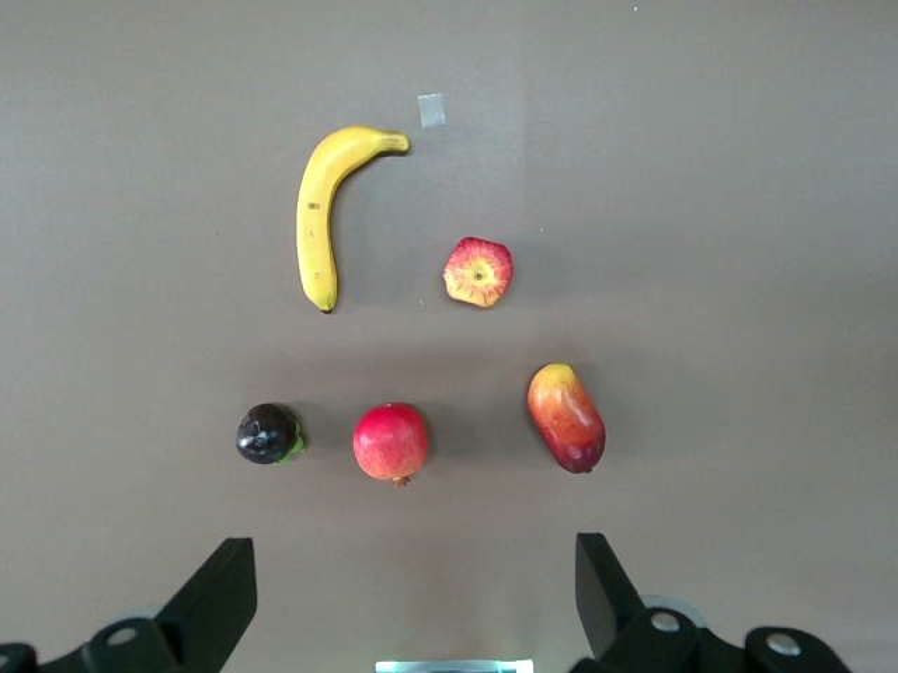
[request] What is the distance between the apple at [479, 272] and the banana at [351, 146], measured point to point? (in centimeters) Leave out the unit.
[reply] 17
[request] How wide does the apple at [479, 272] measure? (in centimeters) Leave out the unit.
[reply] 6
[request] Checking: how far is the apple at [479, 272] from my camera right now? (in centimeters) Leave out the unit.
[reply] 50
